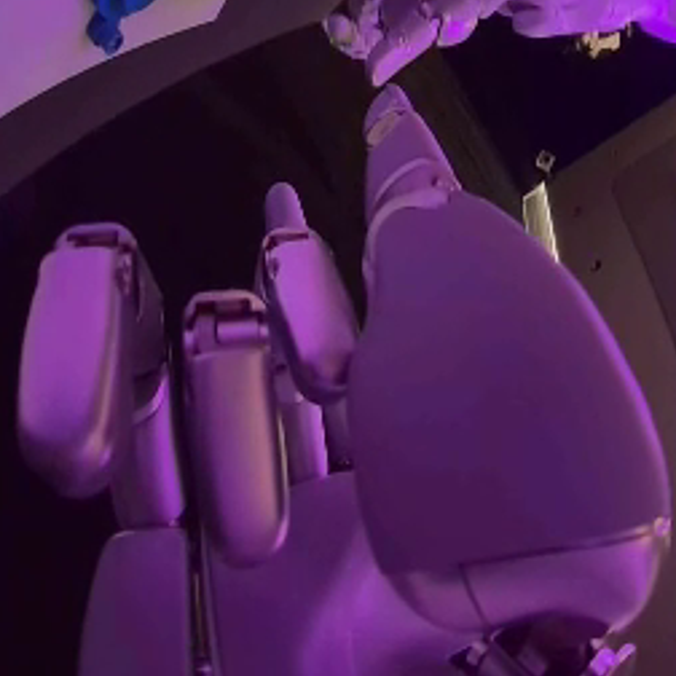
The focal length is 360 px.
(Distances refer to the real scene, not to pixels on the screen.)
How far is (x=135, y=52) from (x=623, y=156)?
302.5 centimetres

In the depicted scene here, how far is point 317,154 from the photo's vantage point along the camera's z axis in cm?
90.4

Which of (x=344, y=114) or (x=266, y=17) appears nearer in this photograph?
(x=266, y=17)

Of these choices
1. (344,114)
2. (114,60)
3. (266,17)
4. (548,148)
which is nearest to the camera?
(114,60)

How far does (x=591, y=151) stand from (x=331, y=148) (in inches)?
104.71

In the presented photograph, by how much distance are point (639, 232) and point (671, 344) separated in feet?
2.394

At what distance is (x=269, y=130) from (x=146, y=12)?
0.603 meters

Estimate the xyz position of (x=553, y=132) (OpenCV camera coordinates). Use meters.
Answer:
(1.794, -1.330, 2.439)

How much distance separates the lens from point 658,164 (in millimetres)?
1686

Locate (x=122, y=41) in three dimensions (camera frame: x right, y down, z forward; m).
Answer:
(-0.153, -0.150, 0.187)

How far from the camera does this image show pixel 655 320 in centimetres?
132.6

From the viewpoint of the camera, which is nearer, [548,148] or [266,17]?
[266,17]

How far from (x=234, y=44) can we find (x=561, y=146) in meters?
3.031

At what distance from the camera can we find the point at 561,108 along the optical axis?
230.0 cm

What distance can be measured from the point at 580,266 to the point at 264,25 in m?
2.166

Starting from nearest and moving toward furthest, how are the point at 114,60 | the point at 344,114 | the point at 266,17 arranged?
the point at 114,60 < the point at 266,17 < the point at 344,114

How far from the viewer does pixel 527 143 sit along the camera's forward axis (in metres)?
2.609

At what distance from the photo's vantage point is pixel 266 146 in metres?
0.769

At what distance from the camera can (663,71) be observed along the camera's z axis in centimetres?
168.4

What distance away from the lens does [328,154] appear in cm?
93.9

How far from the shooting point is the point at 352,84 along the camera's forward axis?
1.148 metres

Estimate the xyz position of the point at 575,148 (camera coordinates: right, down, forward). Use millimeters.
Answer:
(1988, -1221, 2417)

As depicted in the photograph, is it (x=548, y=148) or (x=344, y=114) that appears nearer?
(x=344, y=114)
